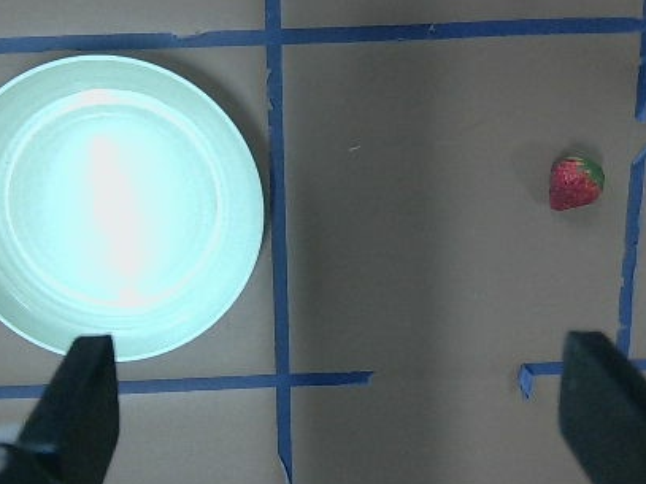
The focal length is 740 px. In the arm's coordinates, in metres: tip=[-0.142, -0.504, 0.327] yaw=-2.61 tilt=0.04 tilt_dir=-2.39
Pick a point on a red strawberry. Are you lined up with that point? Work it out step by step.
Red strawberry: at (576, 178)
Where the gripper would land: (291, 133)
Gap right in the picture ≈ 0.177 m
Gap up in the picture ≈ -0.028 m
Picture right, in the arm's axes = (cos(yaw), sin(yaw)) = (cos(-2.61), sin(-2.61)) = (-0.862, -0.507)
Picture up, in the arm's axes = (-sin(yaw), cos(yaw)) = (0.507, -0.862)
Move = gap right × picture right + gap up × picture up = 0.177 × (-0.862, -0.507) + (-0.028) × (0.507, -0.862) = (-0.167, -0.066) m
Goal = tip + move = (-0.142, -0.504) + (-0.167, -0.066) = (-0.309, -0.570) m
Distance to move = √((-0.167)² + (-0.066)²) = 0.180 m
Lined up (within 0.02 m)? 0.180 ≥ 0.02, so no
